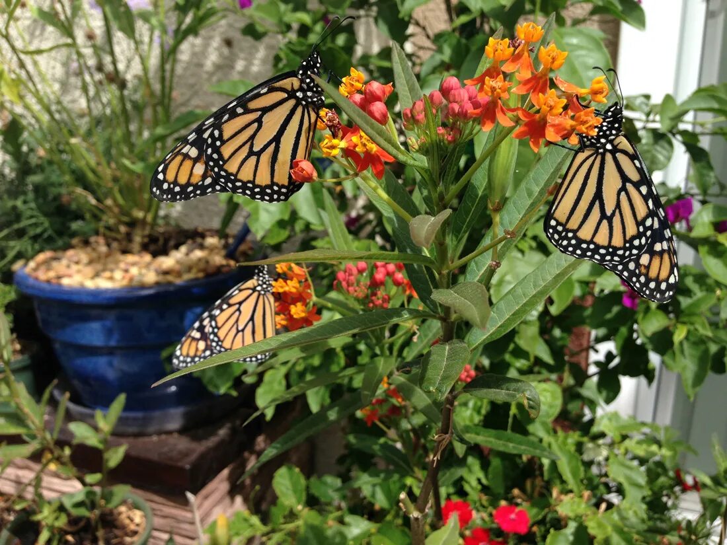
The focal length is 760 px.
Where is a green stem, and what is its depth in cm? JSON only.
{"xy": [477, 165], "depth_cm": 19.8}
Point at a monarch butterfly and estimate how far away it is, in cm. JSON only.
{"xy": [614, 212], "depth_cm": 21.8}
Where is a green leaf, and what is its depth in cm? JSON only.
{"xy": [311, 336], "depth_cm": 20.3}
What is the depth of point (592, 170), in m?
0.22
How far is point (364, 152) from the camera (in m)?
0.20
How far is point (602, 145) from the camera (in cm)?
22.0
